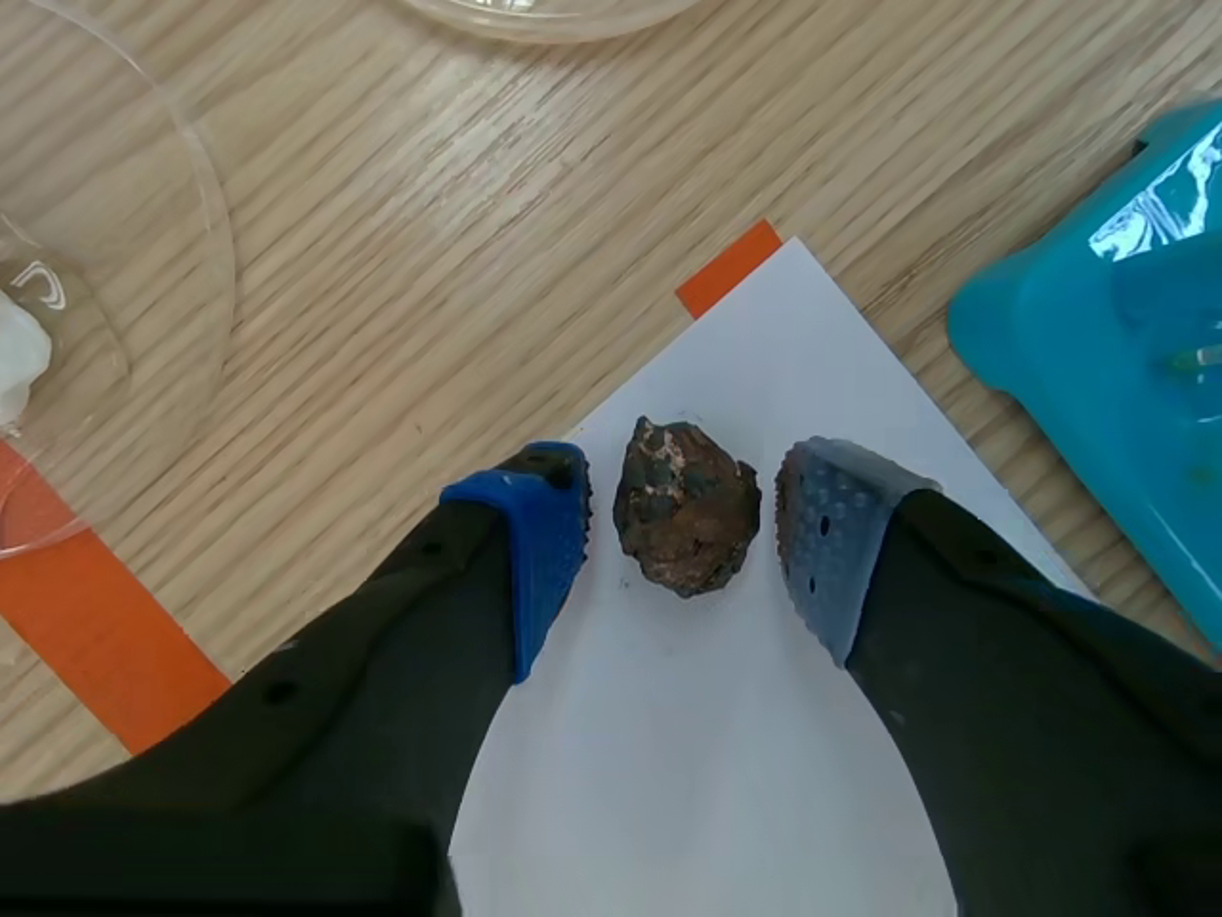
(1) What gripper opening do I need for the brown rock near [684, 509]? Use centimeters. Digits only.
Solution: 2.0
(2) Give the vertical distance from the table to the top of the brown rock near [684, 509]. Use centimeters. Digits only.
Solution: 2.1
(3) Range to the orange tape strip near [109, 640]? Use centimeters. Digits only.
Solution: 12.1
